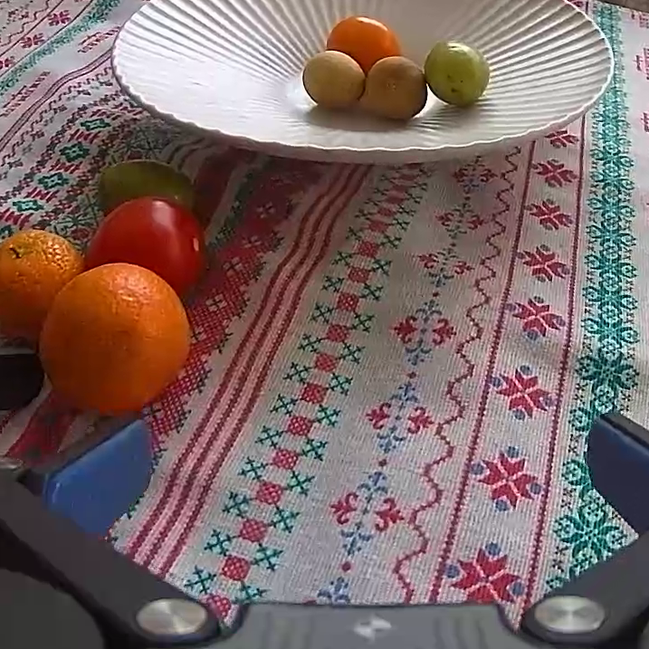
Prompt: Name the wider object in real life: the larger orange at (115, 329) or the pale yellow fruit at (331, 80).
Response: The larger orange

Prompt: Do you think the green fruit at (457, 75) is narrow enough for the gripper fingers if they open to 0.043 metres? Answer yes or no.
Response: Yes

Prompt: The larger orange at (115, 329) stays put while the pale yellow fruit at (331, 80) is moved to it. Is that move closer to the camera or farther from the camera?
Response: Closer

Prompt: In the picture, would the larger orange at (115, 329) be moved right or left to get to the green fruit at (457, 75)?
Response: Right

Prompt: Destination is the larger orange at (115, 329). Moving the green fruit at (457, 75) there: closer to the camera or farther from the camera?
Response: Closer

